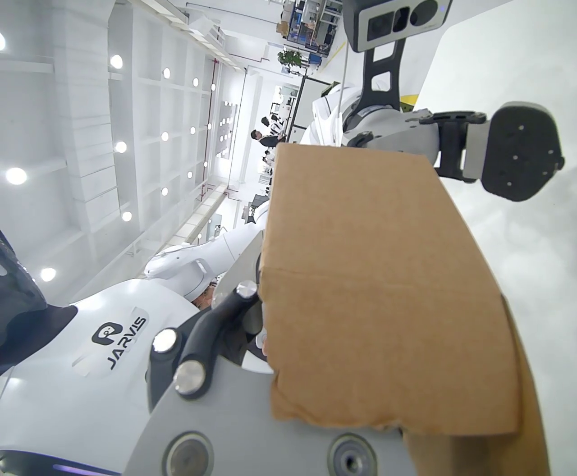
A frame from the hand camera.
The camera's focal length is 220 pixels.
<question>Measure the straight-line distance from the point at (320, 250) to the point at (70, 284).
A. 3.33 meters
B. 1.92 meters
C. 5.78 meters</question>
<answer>C</answer>
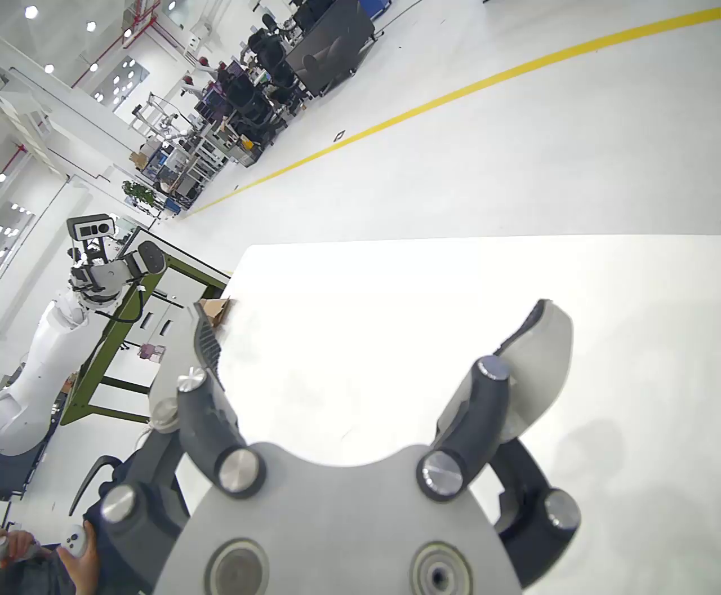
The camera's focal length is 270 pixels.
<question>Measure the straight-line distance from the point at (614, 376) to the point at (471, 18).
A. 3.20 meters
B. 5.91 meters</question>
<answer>A</answer>
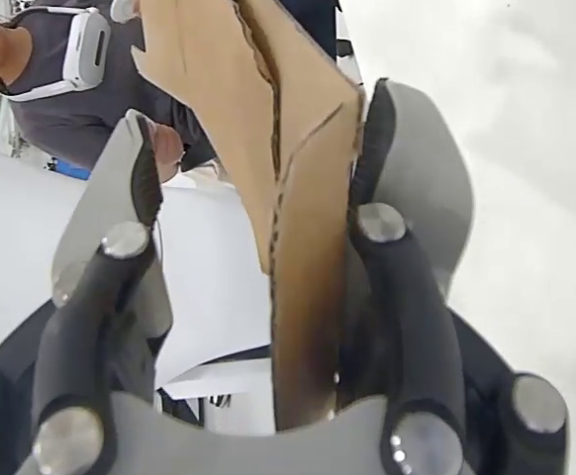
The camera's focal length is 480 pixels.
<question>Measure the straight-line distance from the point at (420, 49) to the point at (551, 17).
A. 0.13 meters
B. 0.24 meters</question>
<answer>A</answer>
